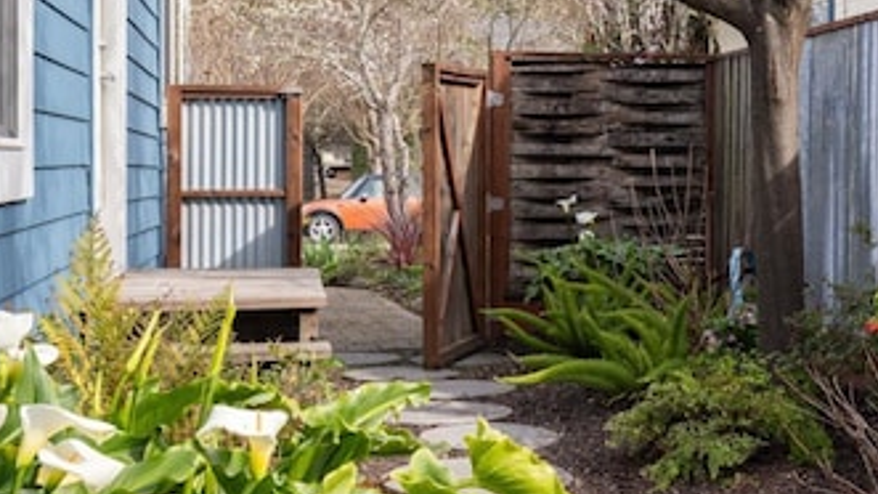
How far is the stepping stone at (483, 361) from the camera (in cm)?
794.3
